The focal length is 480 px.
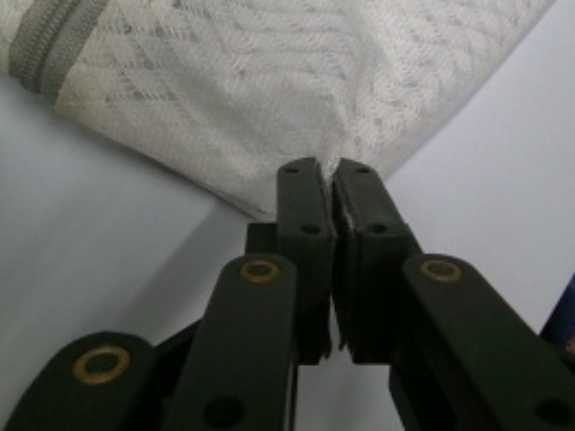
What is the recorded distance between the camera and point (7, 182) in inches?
4.15

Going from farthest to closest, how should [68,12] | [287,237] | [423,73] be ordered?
1. [423,73]
2. [68,12]
3. [287,237]

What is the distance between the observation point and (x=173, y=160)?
106mm

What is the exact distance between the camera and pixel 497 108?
128 mm

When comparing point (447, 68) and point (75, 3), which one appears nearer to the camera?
point (75, 3)

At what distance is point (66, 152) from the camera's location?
0.11m

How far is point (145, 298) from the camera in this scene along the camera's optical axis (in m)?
0.11

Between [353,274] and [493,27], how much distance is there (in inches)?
3.63

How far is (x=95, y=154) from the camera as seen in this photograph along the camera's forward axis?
0.358 feet

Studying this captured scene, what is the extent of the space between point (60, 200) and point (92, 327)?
2.9 cm

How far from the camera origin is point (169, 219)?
110mm

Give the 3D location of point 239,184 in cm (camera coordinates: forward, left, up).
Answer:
(10.3, 1.0, 0.7)

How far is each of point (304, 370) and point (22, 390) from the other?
0.06 metres

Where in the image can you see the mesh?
[265, 44]

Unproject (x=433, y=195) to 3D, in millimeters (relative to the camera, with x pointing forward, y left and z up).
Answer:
(122, -38, 5)

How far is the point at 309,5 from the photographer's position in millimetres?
108

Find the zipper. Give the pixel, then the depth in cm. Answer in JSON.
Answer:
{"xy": [62, 25], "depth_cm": 9.6}

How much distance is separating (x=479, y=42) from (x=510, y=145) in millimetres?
29
